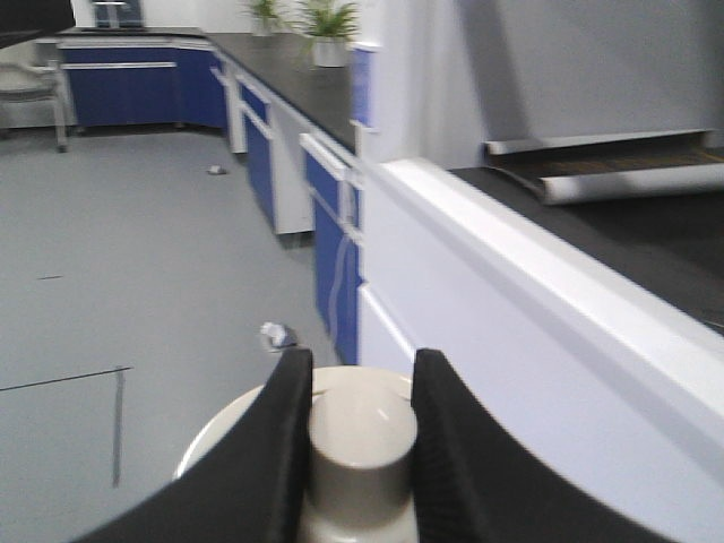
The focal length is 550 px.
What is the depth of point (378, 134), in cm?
77.7
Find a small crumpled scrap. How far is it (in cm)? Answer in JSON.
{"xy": [276, 335], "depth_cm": 181.4}
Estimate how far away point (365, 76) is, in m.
0.764
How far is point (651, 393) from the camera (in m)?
0.377
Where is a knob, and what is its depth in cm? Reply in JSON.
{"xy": [359, 454], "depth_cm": 9.5}
